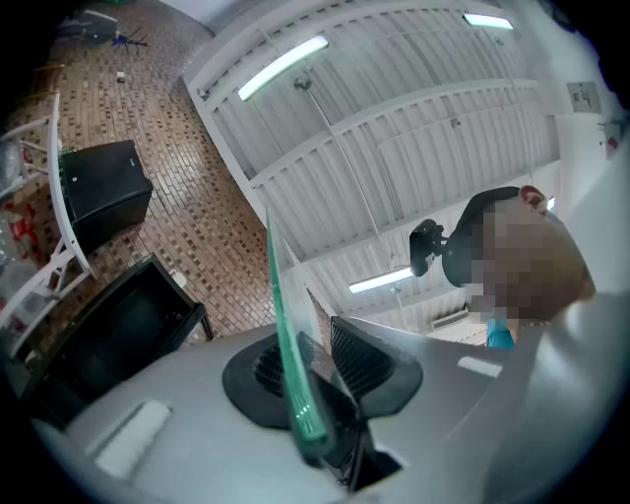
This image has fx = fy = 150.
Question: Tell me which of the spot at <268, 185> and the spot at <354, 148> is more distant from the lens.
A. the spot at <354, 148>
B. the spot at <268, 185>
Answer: B

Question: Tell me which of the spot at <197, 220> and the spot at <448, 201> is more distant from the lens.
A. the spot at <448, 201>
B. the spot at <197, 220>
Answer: A

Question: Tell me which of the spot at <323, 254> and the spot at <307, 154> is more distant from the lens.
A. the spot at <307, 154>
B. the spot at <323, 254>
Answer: B

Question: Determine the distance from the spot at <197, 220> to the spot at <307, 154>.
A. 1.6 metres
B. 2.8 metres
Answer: A

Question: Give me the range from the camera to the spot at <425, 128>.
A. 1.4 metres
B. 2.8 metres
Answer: A

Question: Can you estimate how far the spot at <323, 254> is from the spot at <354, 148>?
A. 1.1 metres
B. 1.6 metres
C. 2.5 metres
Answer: B

